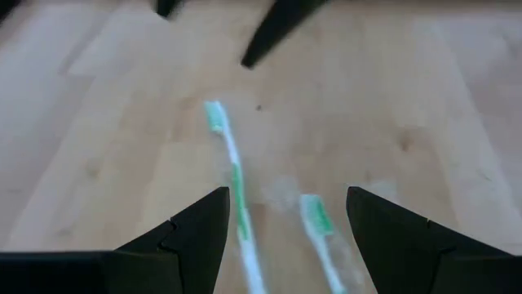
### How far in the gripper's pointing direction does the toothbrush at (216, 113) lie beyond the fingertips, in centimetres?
Still 14.3 cm.

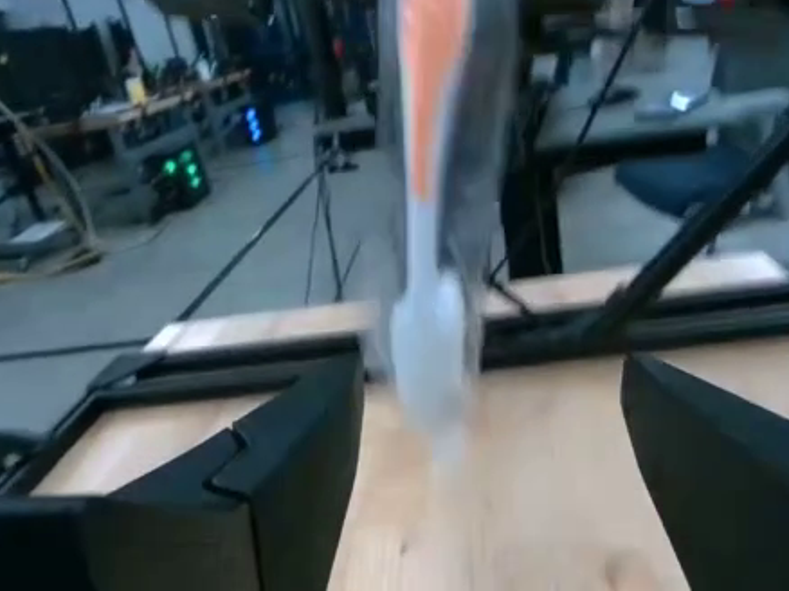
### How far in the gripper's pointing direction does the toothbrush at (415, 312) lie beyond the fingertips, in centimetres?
Still 1.0 cm.

